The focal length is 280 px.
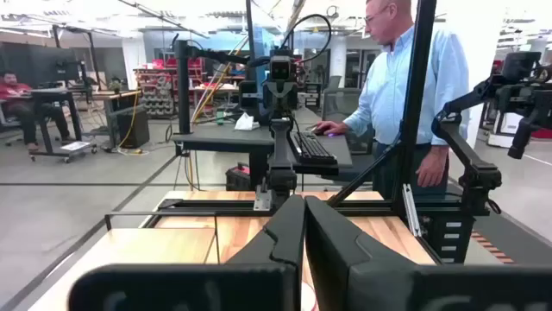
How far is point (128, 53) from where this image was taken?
3654 millimetres

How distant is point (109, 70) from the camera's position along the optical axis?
11.395 ft

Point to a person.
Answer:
[397, 86]

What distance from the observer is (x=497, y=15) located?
2.855 metres

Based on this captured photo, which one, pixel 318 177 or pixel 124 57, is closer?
pixel 318 177

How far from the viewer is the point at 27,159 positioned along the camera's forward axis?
2.838m

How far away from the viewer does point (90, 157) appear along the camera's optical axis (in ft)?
9.683

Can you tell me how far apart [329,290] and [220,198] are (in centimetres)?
86.6

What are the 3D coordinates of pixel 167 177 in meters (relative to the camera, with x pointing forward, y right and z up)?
(2.642, -1.048, -0.180)

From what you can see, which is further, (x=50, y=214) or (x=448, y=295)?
(x=50, y=214)

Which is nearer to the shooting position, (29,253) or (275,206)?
(275,206)

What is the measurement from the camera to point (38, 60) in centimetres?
242.3

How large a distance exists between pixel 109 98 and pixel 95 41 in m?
1.159

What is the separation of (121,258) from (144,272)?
1.691 feet

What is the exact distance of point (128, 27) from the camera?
352.7 centimetres

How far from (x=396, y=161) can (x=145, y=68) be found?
3637mm

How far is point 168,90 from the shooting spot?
372.9 centimetres

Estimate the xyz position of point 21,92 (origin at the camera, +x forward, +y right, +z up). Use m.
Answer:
(2.453, -2.283, 0.582)
